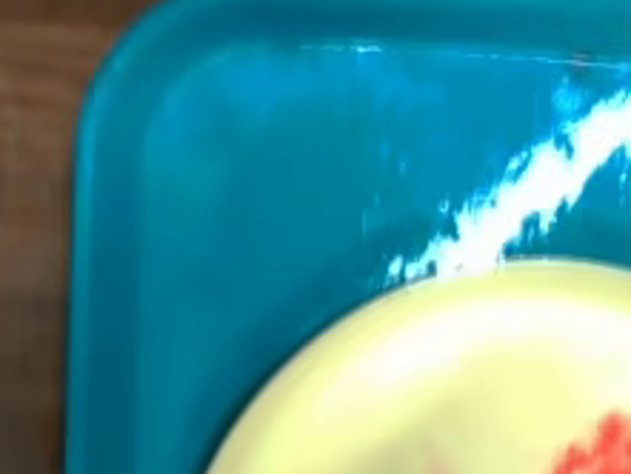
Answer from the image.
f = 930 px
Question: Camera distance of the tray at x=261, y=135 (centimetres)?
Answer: 25.7 centimetres

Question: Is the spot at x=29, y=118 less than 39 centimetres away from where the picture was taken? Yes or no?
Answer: yes

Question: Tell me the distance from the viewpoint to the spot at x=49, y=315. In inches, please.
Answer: 10.2 inches

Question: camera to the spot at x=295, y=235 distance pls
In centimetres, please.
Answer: 25.6 centimetres

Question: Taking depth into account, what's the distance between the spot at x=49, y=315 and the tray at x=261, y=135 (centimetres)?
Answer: 7.3 centimetres

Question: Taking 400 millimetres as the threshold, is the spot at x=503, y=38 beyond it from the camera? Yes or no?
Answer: no

